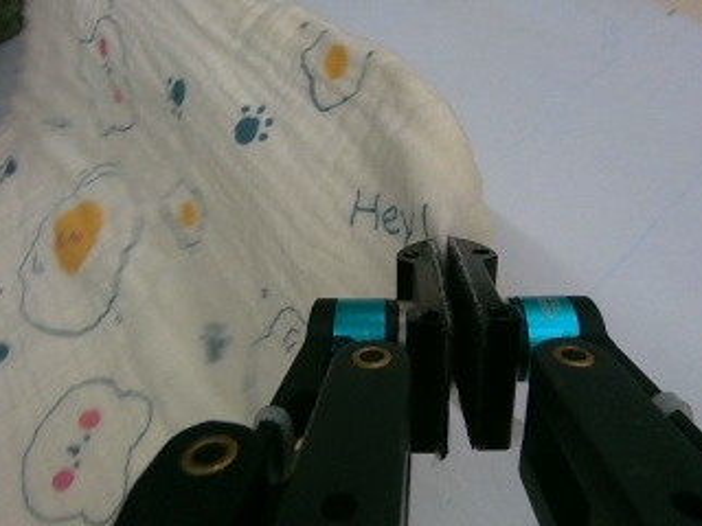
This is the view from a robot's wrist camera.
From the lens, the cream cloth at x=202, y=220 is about 9.2 in away.
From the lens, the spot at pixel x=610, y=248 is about 7.4 in away.
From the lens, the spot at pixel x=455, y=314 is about 3.8 in away.
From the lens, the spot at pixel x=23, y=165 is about 11.6 in away.
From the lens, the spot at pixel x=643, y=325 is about 6.7 in away.
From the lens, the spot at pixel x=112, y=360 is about 8.5 in away.
